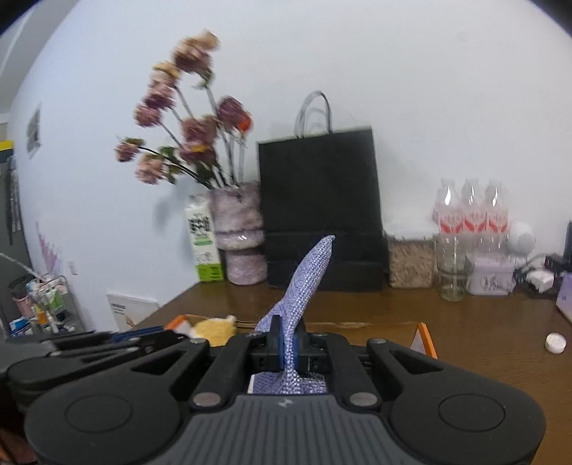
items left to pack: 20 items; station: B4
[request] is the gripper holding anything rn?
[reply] Yes, it has a bluish-purple patterned cloth between its jaws.
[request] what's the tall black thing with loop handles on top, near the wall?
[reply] It's a black carry bag, like a shopping bag.
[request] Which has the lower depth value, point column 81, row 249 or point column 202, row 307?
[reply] point column 202, row 307
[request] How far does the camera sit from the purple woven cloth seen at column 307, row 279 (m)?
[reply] 0.149 meters
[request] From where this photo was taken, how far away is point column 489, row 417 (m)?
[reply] 0.039 meters
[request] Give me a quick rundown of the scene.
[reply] A black gripper is over a brown table, with a bluish-purple patterned cloth at its jaws and an open box behind it. Farther back against a pale wall are a vase of pinkish flowers, a black bag and some clear bottles. The left side opens onto a blurry, cluttered background.
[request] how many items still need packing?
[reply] 20 items
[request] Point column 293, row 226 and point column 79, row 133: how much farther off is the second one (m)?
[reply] 0.307 meters
